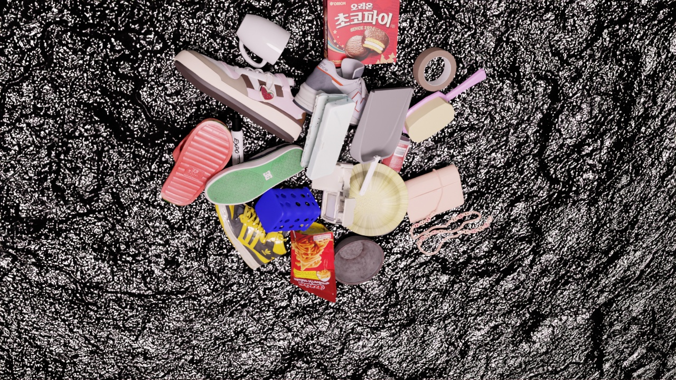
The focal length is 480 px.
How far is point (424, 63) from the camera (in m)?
1.09
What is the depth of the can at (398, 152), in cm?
117.7
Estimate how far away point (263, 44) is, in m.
0.93
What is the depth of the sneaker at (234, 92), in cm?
98.5
